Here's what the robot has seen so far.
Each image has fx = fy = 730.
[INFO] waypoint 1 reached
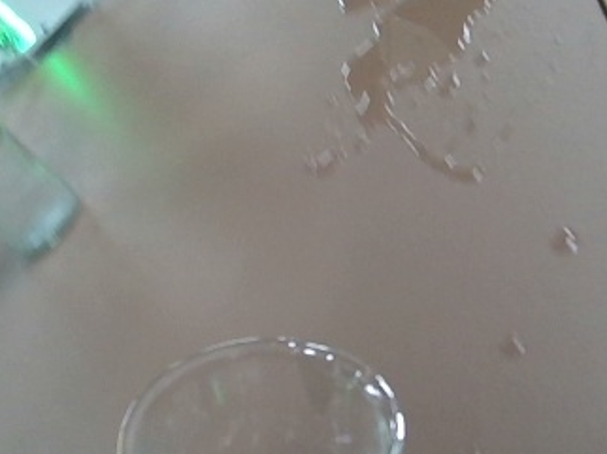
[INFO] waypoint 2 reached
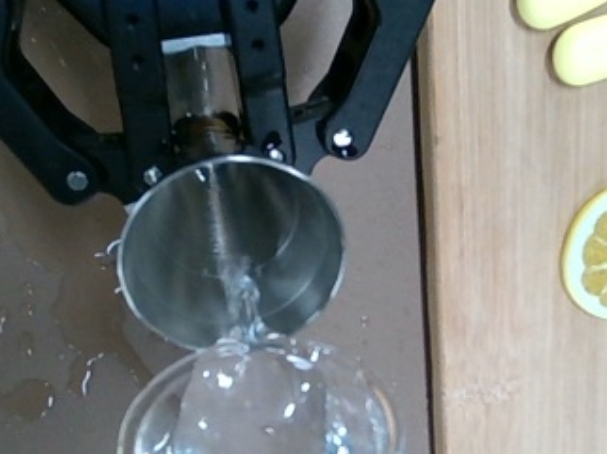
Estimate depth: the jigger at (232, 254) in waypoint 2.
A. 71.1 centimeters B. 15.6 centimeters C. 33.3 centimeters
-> B
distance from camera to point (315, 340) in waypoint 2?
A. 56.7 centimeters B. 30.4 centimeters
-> B
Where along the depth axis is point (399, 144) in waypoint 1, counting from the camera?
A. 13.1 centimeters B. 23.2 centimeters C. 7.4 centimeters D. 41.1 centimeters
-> D
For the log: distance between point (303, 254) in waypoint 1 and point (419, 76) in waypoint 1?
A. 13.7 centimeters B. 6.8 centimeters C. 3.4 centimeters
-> A
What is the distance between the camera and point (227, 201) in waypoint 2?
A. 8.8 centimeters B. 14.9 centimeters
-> B
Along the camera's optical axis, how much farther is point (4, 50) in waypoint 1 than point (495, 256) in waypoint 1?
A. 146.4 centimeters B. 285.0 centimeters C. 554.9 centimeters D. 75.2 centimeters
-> D
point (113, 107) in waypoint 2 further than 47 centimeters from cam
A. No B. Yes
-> A
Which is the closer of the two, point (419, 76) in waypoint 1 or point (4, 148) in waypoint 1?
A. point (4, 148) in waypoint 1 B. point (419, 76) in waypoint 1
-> B
